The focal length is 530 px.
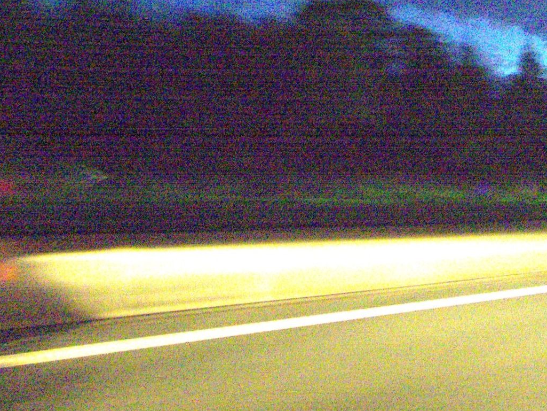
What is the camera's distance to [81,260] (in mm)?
5908

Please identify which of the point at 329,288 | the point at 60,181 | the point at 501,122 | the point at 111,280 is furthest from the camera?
the point at 501,122

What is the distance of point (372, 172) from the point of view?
117 ft

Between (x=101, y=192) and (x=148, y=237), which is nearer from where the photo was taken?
(x=148, y=237)

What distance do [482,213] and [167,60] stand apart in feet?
81.1

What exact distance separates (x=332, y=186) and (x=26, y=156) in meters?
16.8

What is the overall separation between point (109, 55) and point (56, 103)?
4.42 metres

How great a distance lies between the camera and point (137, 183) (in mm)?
27757

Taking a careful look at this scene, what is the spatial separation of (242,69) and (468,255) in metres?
25.1

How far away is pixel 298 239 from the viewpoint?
7001 mm

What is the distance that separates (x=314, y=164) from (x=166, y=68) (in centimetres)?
1080

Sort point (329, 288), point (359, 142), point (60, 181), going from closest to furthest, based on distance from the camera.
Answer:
point (329, 288)
point (60, 181)
point (359, 142)

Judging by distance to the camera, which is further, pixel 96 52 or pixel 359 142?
pixel 359 142

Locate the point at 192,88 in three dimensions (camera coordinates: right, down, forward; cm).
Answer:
(-466, -654, 3109)

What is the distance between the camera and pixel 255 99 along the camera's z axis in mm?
31219

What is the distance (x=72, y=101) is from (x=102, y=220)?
71.7 ft

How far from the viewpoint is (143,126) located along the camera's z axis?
2827cm

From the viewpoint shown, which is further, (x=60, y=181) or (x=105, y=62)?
(x=105, y=62)

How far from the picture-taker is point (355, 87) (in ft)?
103

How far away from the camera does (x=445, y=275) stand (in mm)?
7869

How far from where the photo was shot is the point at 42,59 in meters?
27.4

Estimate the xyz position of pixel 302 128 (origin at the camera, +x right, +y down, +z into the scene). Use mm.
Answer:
(1753, -4459, 31203)

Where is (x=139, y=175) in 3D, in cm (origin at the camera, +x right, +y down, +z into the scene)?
(-693, -152, 2823)
